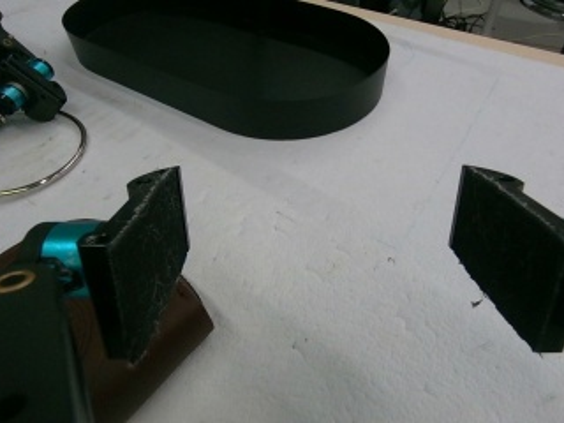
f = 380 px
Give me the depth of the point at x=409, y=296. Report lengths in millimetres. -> About 170 millimeters
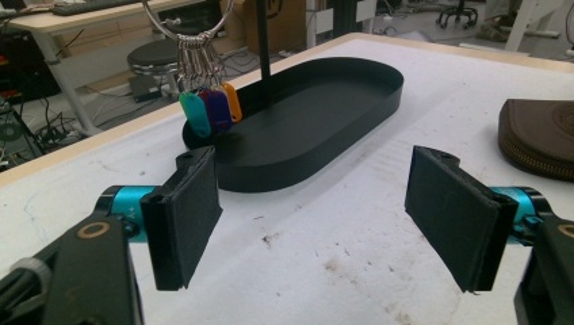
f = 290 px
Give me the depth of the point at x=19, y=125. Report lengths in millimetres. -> About 1247 millimeters
